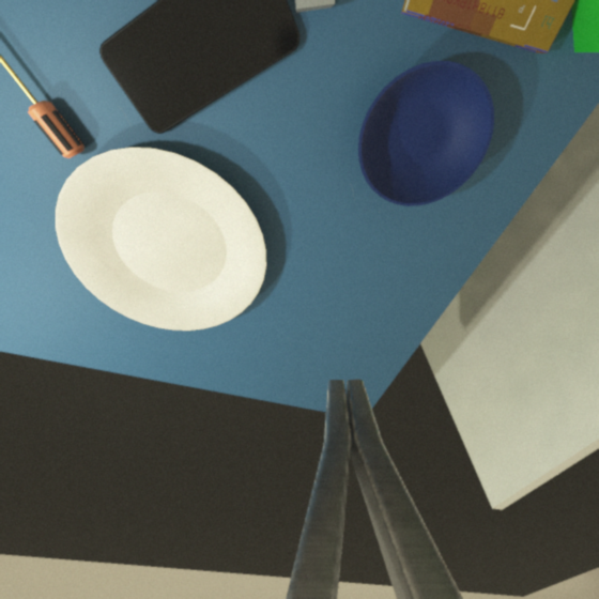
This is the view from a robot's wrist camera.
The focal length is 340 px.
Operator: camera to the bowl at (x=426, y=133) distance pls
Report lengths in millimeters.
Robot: 330 millimeters.
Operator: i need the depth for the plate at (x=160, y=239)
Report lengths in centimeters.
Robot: 39.3 centimeters.
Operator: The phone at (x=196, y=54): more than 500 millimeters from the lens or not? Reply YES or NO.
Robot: NO.
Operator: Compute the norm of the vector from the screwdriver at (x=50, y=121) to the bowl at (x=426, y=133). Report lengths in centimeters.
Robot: 35.1 centimeters.
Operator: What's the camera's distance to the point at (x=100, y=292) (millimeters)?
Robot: 415 millimeters.
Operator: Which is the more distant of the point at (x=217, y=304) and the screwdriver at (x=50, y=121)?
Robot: The point at (x=217, y=304).
